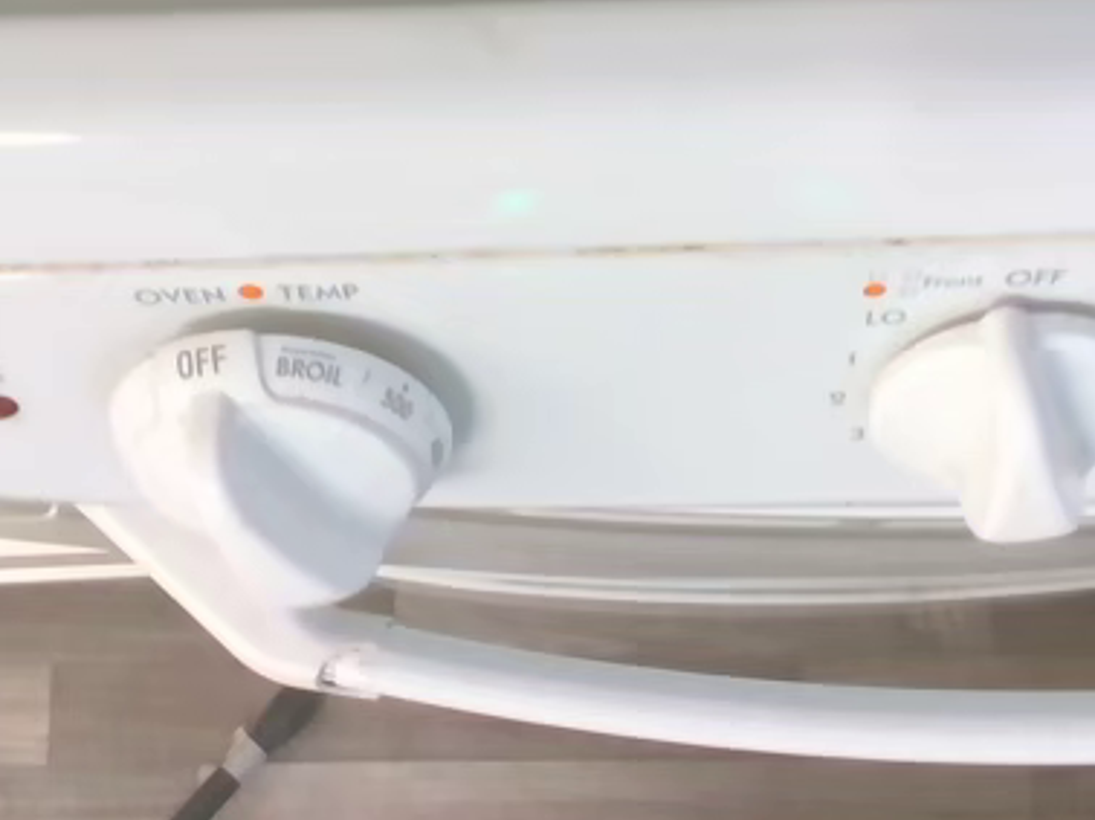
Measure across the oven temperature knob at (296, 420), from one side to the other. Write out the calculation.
Real size ≈ 4.3 cm
Edge pixels: (202, 534), (358, 348)
Apparent size = √((358 - 202)² + (534 - 348)²) = 243 px
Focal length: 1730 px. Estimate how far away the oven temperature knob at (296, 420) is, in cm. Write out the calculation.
Depth = focal length × real size / apparent size = 1730 × 4.3 / 243 = 30.6 cm
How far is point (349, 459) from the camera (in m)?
0.306
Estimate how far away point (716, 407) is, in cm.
32.5
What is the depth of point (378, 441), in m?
0.303
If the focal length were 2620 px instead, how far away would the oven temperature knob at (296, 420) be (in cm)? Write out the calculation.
Depth = focal length × real size / apparent size = 2620 × 4.3 / 243 = 46.4 cm
